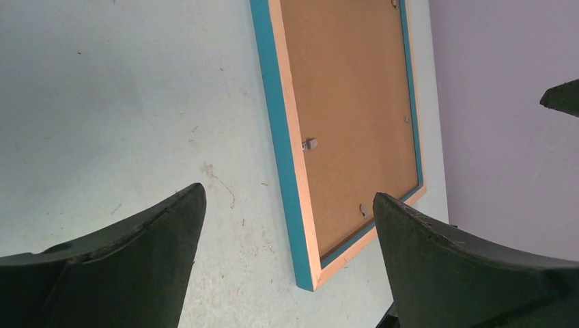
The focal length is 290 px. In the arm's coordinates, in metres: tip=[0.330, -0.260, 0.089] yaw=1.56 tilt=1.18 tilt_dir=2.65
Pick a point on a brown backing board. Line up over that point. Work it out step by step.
Brown backing board: at (344, 40)
Where the gripper would land: (199, 197)
Gap right in the image ≈ 0.175 m
Gap up in the image ≈ 0.177 m
Image right, in the arm's axes = (cos(yaw), sin(yaw)) = (cos(1.56), sin(1.56)) = (0.011, 1.000)
Image up, in the arm's axes = (-sin(yaw), cos(yaw)) = (-1.000, 0.011)
Move = gap right · image right + gap up · image up = 0.175 · (0.011, 1.000) + 0.177 · (-1.000, 0.011) = (-0.175, 0.177) m
Goal = tip + move = (0.330, -0.260) + (-0.175, 0.177) = (0.155, -0.083) m
Length of the move = √((-0.175)² + 0.177²) = 0.249 m
Lined up already (within 0.02 m)? 0.249 ≥ 0.02, so no
